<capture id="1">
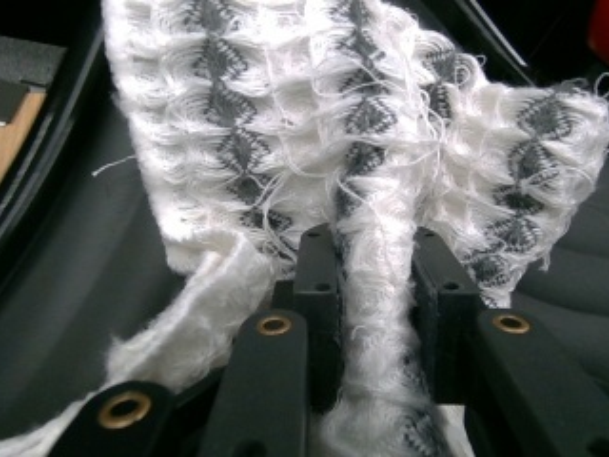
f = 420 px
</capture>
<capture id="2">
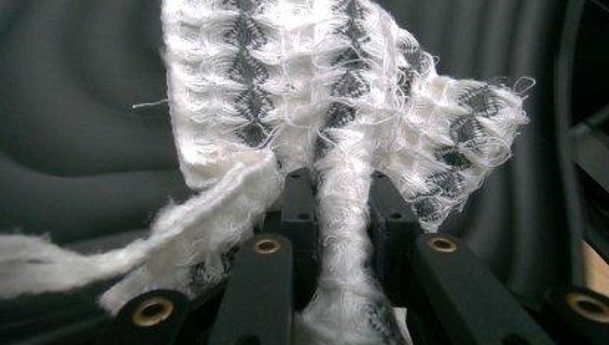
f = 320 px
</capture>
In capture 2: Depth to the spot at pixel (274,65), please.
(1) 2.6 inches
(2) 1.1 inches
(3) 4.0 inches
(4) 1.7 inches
3
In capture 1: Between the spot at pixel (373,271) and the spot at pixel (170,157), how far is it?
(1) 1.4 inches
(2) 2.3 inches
2
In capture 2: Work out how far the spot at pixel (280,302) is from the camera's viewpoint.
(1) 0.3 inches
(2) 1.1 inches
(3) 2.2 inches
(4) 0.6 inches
3
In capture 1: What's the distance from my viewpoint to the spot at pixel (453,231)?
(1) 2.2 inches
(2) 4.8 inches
2
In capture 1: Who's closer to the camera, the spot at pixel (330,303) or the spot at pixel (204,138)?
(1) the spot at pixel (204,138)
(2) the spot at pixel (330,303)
2
